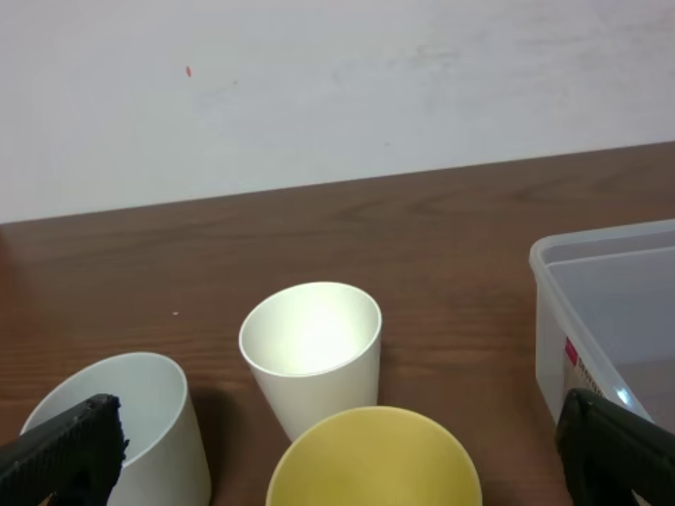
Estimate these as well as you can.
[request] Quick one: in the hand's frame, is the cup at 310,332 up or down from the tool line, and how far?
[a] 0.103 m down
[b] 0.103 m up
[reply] a
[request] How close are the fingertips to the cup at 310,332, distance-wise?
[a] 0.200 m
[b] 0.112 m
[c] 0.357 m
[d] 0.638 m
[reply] a
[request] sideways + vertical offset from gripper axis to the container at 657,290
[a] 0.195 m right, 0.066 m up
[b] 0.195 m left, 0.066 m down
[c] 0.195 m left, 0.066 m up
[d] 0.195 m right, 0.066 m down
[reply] d
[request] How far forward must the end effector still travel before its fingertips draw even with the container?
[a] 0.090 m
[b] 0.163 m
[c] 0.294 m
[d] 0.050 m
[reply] b
